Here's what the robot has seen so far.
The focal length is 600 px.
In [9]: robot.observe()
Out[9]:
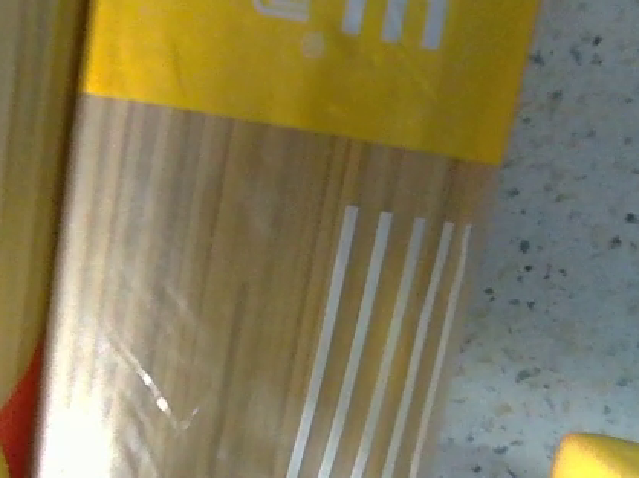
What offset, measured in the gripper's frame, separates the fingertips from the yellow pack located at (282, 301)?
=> Right: 0.1 centimeters, up: 1.9 centimeters, forward: 1.8 centimeters.
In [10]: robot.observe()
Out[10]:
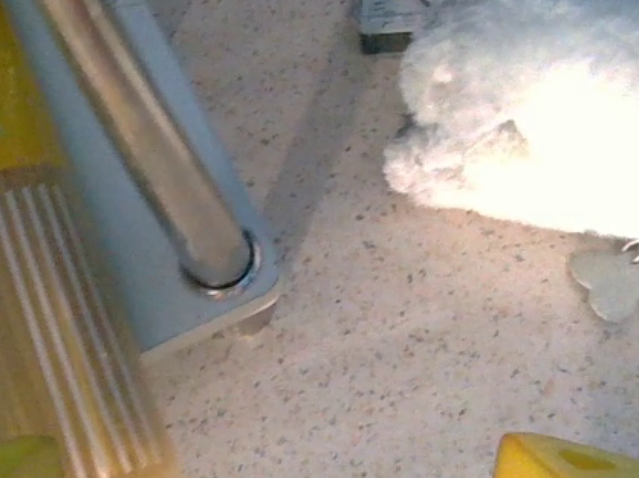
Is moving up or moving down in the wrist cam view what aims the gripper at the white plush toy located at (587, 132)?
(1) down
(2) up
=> (2)
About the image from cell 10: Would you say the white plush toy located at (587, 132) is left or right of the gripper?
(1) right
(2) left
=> (1)
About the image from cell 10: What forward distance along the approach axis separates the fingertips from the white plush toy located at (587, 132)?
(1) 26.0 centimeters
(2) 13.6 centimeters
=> (2)
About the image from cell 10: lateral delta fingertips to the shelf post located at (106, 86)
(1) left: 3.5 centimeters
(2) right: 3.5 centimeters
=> (1)
